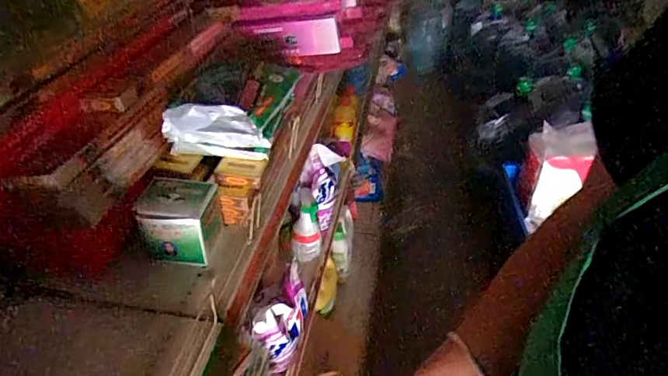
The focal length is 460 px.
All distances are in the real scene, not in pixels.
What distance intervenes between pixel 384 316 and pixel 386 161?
23.42 inches

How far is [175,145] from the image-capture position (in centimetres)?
62.7

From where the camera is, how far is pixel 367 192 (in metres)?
1.695

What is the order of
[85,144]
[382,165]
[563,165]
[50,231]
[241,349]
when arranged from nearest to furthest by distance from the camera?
[50,231], [85,144], [241,349], [563,165], [382,165]

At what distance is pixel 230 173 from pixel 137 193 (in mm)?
120

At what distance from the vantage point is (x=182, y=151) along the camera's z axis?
0.635 meters

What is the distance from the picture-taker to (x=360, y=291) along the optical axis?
147.2 centimetres

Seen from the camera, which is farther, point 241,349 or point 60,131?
point 241,349

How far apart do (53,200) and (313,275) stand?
2.283 ft

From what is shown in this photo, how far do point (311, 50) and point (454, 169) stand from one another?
1238mm

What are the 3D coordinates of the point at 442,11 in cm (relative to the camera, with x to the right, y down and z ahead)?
(61.3, -100.0, 260.4)

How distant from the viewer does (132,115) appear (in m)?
0.590

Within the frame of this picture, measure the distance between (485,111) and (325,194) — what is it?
1070 millimetres

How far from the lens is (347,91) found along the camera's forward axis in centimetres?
126.4

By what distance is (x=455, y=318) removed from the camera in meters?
1.509

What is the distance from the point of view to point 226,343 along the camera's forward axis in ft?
2.081

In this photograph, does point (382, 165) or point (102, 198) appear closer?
point (102, 198)

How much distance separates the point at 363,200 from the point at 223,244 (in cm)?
109.8

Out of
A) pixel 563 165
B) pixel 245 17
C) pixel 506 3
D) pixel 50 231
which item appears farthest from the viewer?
pixel 506 3

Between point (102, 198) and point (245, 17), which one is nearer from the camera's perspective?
point (102, 198)

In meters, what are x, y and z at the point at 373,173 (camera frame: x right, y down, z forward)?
(0.148, -0.054, 1.734)

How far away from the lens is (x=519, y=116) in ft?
6.178

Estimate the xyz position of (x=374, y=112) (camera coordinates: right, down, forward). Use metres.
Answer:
(0.164, -0.311, 1.887)
